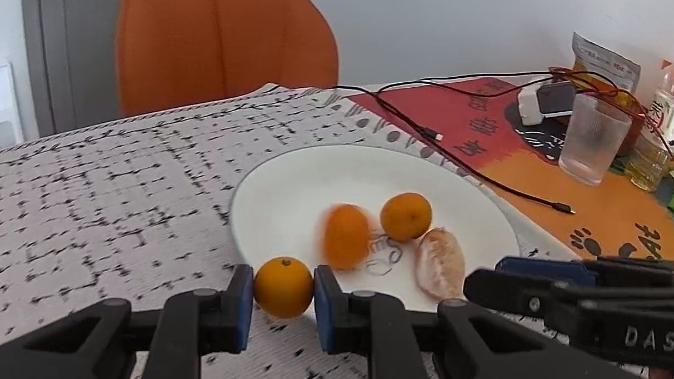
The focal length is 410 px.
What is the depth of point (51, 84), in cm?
139.6
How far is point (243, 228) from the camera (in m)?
0.259
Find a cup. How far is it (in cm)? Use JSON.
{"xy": [597, 125], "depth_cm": 40.0}
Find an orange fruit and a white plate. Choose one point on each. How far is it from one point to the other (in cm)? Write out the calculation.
Orange fruit: pixel (282, 283), depth ≈ 13.9 cm
White plate: pixel (279, 205), depth ≈ 30.6 cm
Offset across the image ≈ 1.6 cm
Depth offset = 30.6 - 13.9 = 16.7 cm
Straight-line distance = √(offset across the image² + depth offset²) = √(1.6² + 16.7²) = 16.8 cm
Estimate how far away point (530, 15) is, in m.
0.723
